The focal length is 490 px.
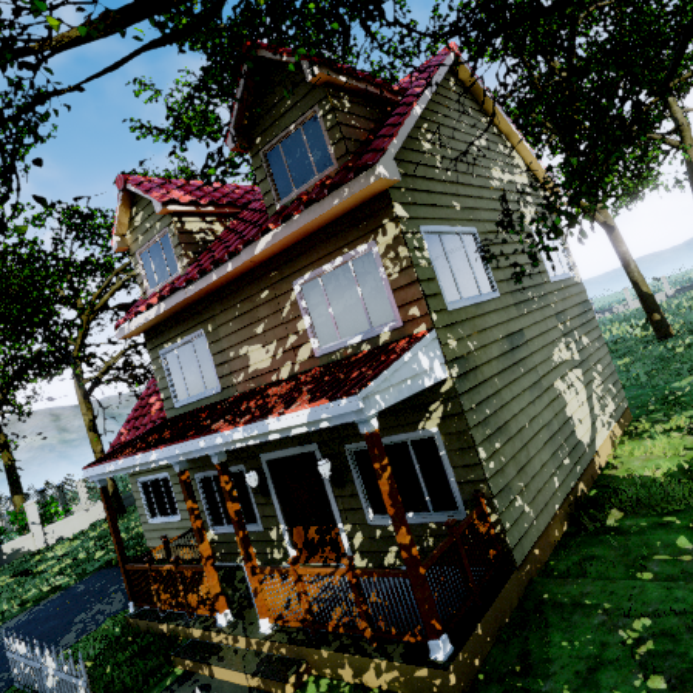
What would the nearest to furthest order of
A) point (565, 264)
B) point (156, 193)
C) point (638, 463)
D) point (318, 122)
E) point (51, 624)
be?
point (318, 122) < point (638, 463) < point (156, 193) < point (565, 264) < point (51, 624)

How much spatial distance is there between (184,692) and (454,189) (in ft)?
30.0

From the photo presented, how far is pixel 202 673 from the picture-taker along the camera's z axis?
8.30 m

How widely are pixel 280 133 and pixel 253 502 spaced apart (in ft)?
24.1

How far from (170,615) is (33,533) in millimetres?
18477

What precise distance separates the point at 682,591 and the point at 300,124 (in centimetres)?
844

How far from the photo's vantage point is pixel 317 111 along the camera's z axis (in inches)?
305

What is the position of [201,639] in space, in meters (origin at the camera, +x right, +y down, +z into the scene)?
(-2.39, 4.86, 9.02)

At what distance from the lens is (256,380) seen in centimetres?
1002

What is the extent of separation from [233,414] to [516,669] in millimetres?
5168

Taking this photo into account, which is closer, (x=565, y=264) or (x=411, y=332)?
(x=411, y=332)

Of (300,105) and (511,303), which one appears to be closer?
(300,105)

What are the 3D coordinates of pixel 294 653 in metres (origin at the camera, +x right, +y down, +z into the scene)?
(-0.69, 4.20, 7.35)

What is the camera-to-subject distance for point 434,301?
7.29 m

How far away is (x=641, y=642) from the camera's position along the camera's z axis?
5.36m

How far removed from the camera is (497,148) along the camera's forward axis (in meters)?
11.0

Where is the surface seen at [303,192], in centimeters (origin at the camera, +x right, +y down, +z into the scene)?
(-71, -264, 821)

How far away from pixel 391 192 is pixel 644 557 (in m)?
6.27

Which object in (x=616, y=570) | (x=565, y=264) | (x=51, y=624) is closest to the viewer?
(x=616, y=570)

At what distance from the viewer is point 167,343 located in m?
11.9

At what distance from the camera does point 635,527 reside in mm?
7658

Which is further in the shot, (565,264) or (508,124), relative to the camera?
(565,264)

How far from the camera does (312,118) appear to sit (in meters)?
7.89
